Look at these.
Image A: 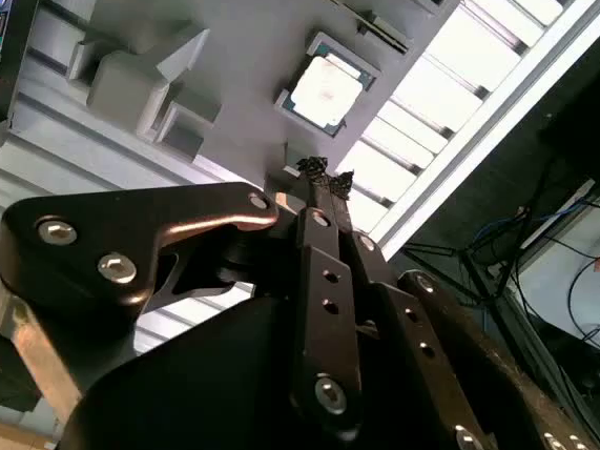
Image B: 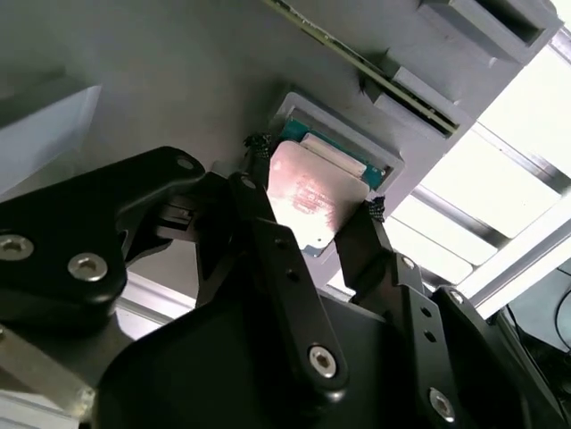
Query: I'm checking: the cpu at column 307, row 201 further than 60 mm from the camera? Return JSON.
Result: {"value": true}
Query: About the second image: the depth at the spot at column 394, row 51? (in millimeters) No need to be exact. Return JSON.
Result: {"value_mm": 135}
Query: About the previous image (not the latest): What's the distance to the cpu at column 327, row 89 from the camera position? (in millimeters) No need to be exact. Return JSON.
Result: {"value_mm": 308}
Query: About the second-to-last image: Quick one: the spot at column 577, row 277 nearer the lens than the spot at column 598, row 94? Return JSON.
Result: {"value": false}
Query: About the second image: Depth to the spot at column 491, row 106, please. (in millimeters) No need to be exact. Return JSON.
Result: {"value_mm": 151}
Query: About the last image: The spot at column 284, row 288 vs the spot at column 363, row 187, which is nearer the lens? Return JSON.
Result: {"value": "spot at column 284, row 288"}
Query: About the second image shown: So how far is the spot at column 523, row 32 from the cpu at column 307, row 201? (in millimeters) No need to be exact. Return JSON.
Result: {"value_mm": 92}
